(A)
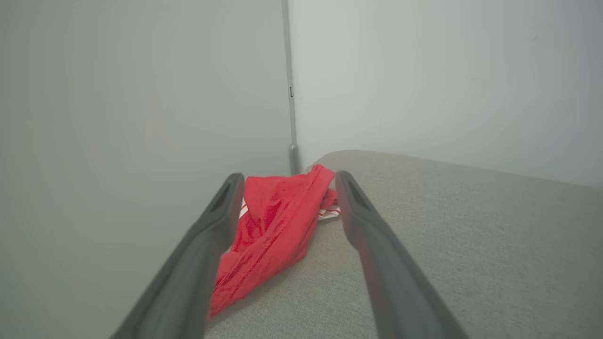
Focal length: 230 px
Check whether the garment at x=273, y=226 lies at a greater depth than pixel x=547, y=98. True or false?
false
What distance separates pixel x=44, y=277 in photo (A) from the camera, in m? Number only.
0.378
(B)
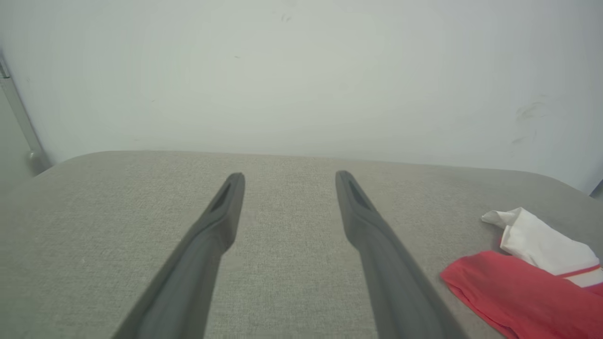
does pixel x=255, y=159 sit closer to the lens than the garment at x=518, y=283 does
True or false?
false
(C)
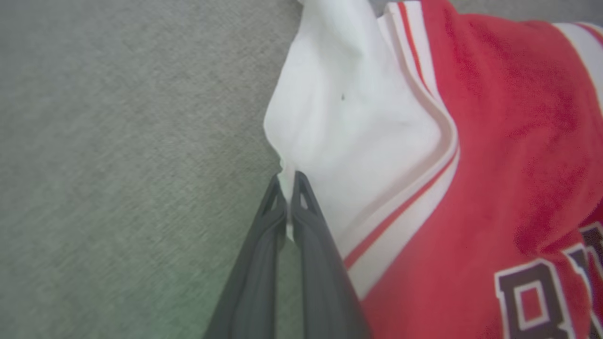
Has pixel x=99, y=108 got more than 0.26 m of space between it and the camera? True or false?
false
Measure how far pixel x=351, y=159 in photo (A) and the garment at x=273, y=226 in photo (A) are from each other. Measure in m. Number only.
0.309
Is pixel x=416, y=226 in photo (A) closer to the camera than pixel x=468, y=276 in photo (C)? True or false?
false
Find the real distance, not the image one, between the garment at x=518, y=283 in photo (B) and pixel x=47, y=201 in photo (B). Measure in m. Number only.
0.524
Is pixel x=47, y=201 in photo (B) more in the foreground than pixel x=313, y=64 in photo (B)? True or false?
true
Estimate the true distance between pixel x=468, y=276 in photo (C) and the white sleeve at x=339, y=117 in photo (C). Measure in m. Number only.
0.087
